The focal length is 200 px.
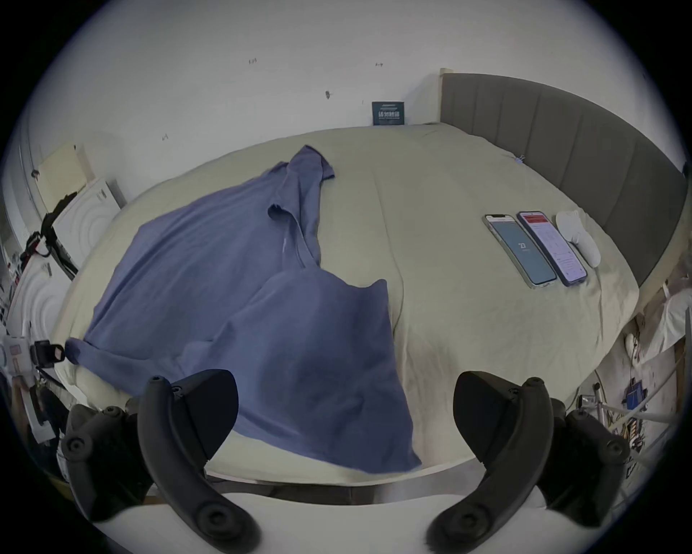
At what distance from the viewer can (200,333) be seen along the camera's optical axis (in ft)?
0.650

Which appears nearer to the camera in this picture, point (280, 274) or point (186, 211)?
point (280, 274)

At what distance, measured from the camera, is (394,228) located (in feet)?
0.904

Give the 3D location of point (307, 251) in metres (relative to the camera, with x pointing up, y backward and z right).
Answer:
(0.033, -0.252, -0.049)

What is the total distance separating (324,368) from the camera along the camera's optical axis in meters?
0.160

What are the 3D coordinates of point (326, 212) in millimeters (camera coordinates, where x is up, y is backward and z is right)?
(102, -312, -31)

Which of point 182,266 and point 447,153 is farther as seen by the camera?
point 447,153

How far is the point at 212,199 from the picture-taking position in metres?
0.411

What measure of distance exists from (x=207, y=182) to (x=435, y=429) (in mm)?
780

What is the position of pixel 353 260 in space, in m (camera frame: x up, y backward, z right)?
(0.020, -0.245, 0.009)

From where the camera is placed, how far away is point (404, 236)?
26.3 cm

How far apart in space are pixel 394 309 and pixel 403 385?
74 millimetres

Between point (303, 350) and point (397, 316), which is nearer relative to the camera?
point (303, 350)

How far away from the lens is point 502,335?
0.533 ft

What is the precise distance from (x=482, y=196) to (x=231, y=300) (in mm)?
446

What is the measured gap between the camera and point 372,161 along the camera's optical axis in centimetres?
43.2

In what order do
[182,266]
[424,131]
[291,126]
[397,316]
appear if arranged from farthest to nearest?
[291,126] → [424,131] → [182,266] → [397,316]

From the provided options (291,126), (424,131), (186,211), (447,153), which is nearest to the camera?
(186,211)

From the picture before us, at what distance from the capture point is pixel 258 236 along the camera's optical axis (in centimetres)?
29.2

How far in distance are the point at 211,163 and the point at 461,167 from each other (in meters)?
1.005

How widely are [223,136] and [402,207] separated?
1.139 meters

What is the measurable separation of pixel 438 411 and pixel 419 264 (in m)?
0.160

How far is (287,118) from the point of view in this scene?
0.829 m
